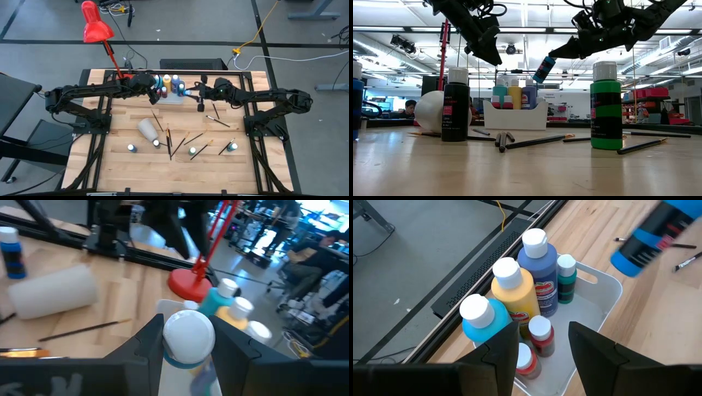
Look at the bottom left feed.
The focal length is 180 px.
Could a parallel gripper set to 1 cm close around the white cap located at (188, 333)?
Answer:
No
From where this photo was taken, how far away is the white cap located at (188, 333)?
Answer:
8.7 cm
